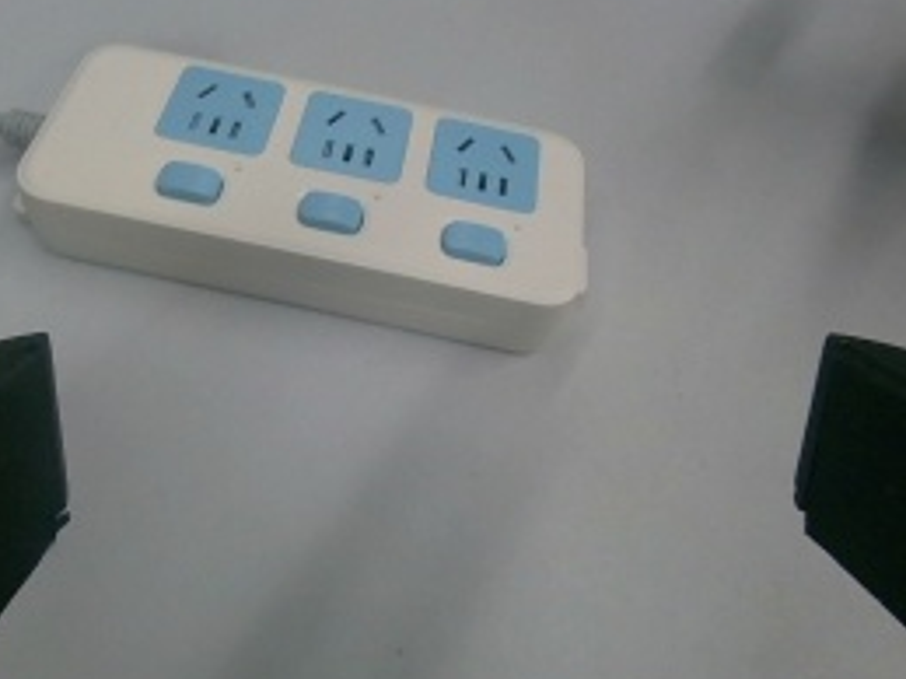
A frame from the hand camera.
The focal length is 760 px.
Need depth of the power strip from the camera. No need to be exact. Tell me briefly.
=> The power strip is at a depth of 22 centimeters.
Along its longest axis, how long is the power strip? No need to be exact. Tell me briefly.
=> Tip to tip, the power strip measures about 17 centimeters.
